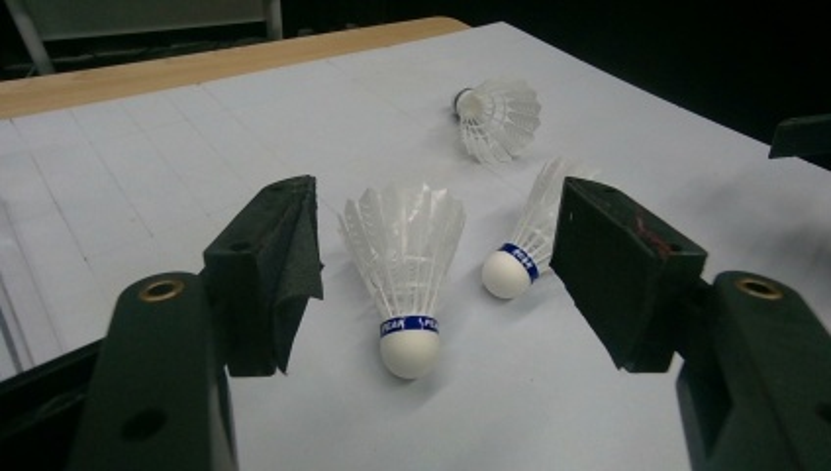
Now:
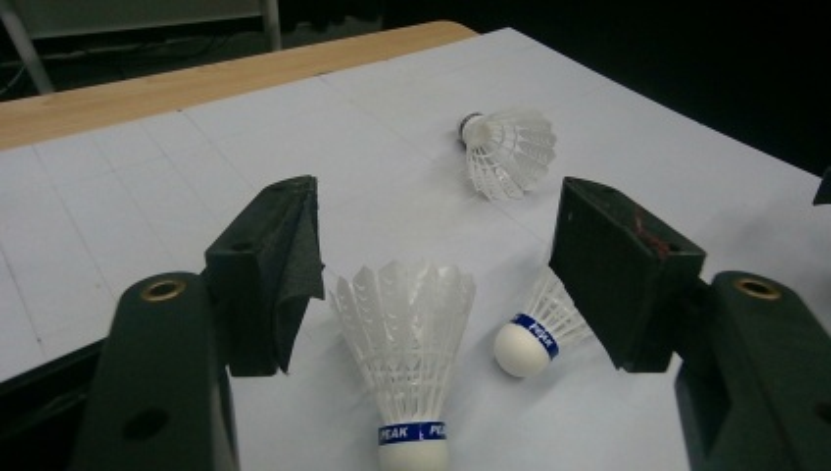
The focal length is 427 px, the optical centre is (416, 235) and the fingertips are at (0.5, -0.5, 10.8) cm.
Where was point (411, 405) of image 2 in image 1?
[408, 303]
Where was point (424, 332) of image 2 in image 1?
[420, 244]
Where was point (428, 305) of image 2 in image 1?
[424, 221]
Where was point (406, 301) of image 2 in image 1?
[405, 217]
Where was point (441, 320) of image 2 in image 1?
[435, 234]
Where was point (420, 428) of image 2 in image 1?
[415, 320]
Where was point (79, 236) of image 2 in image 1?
[114, 181]
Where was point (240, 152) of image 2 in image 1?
[254, 118]
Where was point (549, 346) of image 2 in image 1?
[530, 268]
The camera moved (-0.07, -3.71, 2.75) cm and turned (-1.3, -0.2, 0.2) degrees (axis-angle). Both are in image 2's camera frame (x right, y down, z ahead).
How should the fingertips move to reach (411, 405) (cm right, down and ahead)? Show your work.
In image 1: (408, 303)
Lens distortion: small
With the camera's turn undone = (408, 303) rotated by (1.3, 0.2, -0.2) degrees = (410, 293)
Shift in y = 293 - 405 = -112 px
Pixels from centre = 293 - 235 = 58 px
Depth = (focal length × move down - pixels from centre × move ahead) / shift = (427 × (-3.71) - 58 × 2.75) / (-112) = (-1584.17 - 159.5) / (-112) = -1743.67 / (-112) = 15.6 cm
Right of the camera = (x - centre x) × depth / focal length = (411 - 416) × 15.6 / 427 = -0.2 cm
Down from the camera = (y - centre y) × depth / focal length = (405 - 235) × 15.6 / 427 = 6.2 cm
Offset = (right, down, depth) - fingertips = (-0.2, 6.2, 15.6) - (0.5, -0.5, 10.8) = (-0.7, 6.7, 4.8) cm
Between the fingers? no
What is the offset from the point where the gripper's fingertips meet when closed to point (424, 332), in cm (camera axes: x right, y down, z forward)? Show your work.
In image 1: (420, 244)
Lens distortion: small
With the camera's turn undone = (420, 244) rotated by (1.3, 0.2, -0.2) degrees = (422, 234)
Shift in y = 234 - 332 = -98 px
Pixels from centre = 234 - 235 = -1 px
Depth = (focal length × move down - pixels from centre × move ahead) / shift = (427 × (-3.71) - (-1) × 2.75) / (-98) = (-1584.17 - (-2.75)) / (-98) = -1581.42 / (-98) = 16.1 cm
Right of the camera = (x - centre x) × depth / focal length = (424 - 416) × 16.1 / 427 = 0.3 cm
Down from the camera = (y - centre y) × depth / focal length = (332 - 235) × 16.1 / 427 = 3.7 cm
Offset = (right, down, depth) - fingertips = (0.3, 3.7, 16.1) - (0.5, -0.5, 10.8) = (-0.2, 4.2, 5.3) cm
Between the fingers? no
